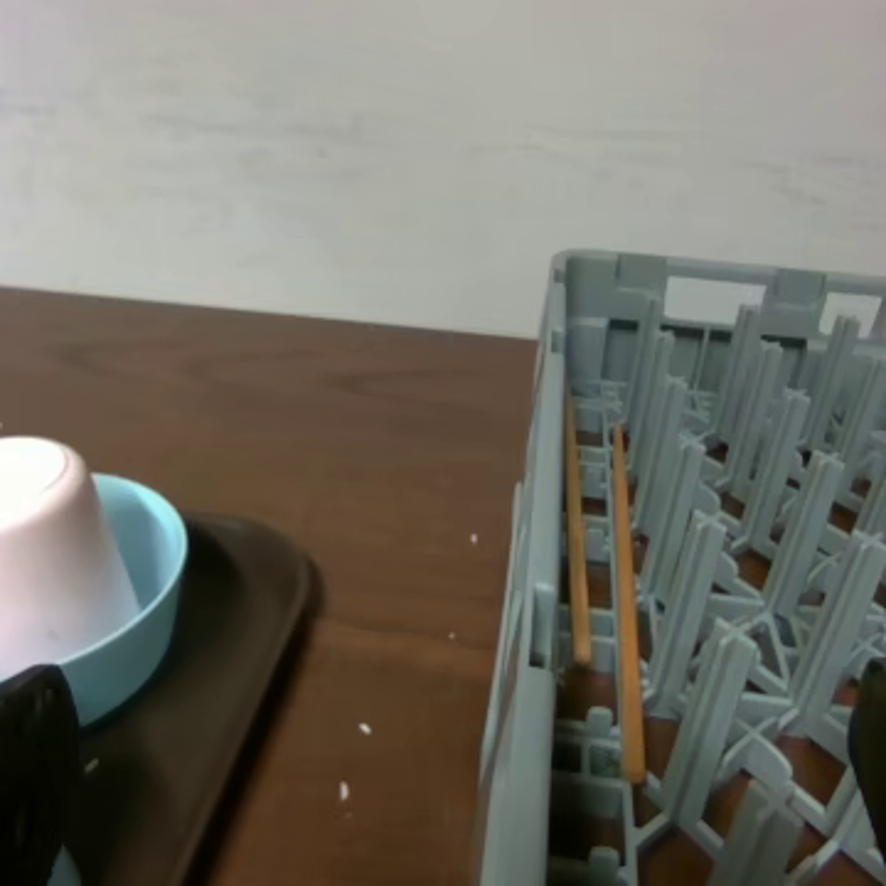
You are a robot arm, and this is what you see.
1. In this image, how far are the gripper's fingertips from the white cup at pixel (18, 567)?
About 20.6 cm from the white cup at pixel (18, 567).
2. In this image, how far are the gripper's fingertips from the black tray at pixel (161, 751)?
About 22.1 cm from the black tray at pixel (161, 751).
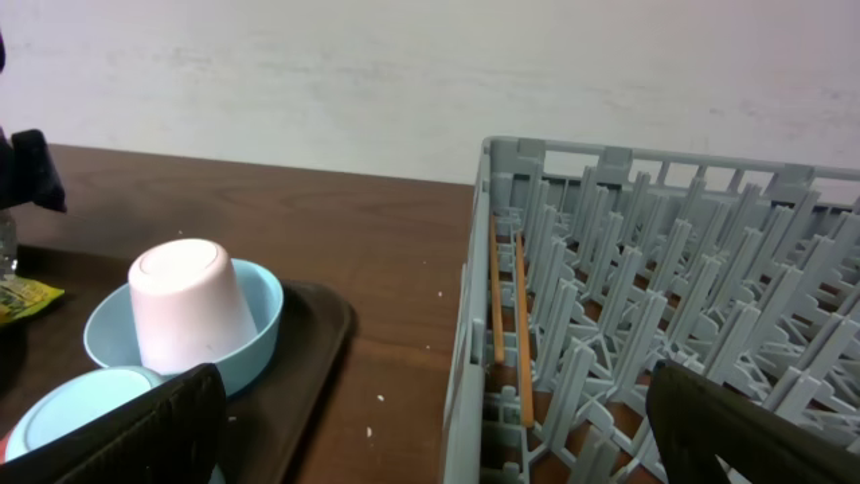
3. In this image, how far are the gripper's fingertips from the white cup?
About 21.1 cm from the white cup.
4. In this image, how far are the gripper's fingertips from the small pale-blue bowl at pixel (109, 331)?
About 27.4 cm from the small pale-blue bowl.
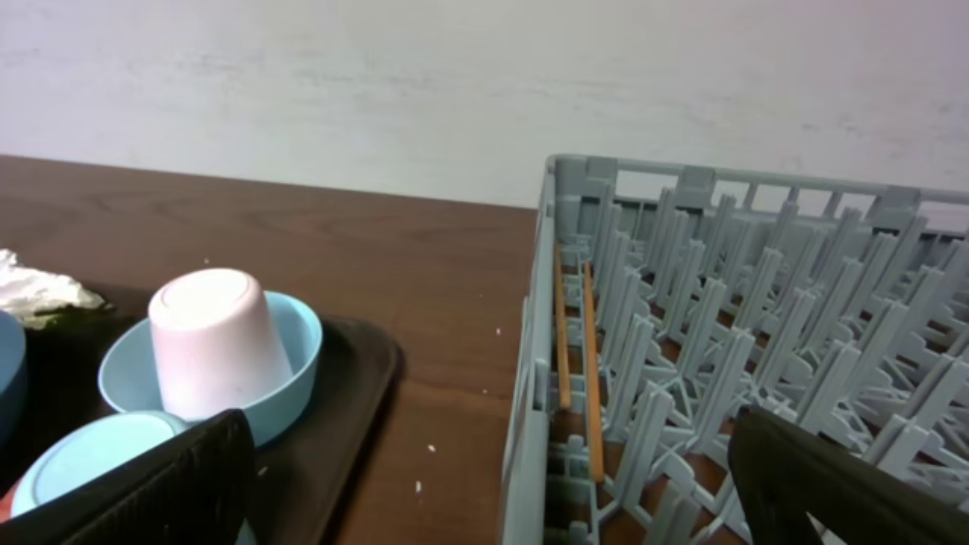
5. In this image, how far are the gripper's fingertips from the white cup?
About 20.8 cm from the white cup.
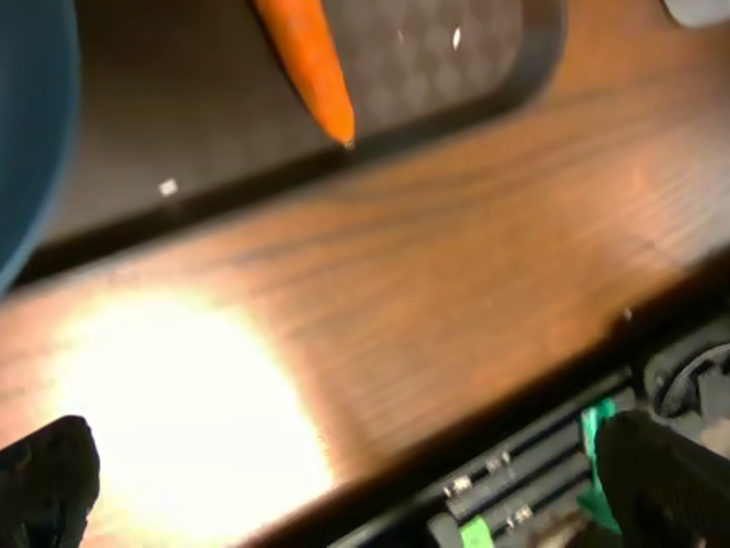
6. In this image, how far are the gripper's fingertips from the black tray at pixel (202, 140)?
About 14.5 cm from the black tray at pixel (202, 140).
